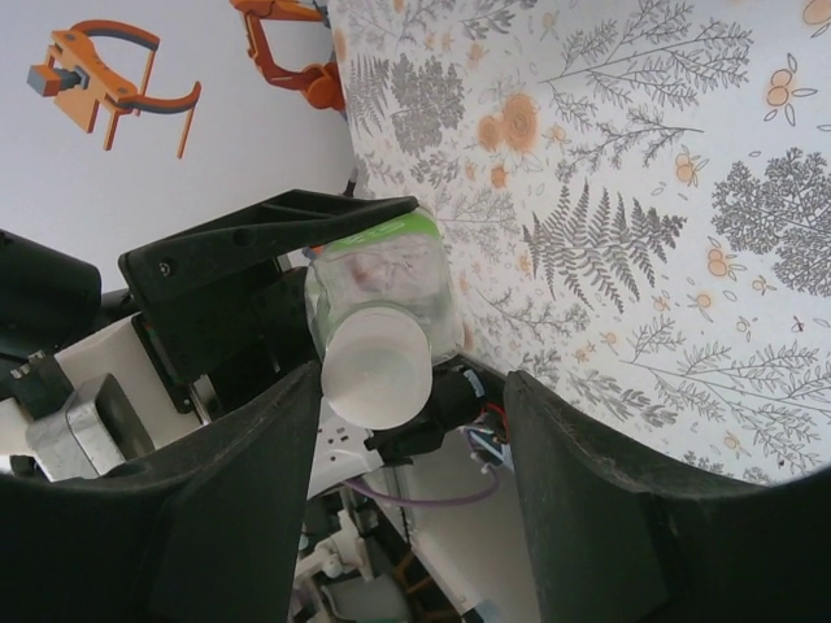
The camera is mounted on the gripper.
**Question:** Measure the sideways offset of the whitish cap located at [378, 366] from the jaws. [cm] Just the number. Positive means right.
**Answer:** -1.0

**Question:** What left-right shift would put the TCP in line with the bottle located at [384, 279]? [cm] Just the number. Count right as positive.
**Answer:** -1.1

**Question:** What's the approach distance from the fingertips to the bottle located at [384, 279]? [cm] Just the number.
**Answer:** 4.9

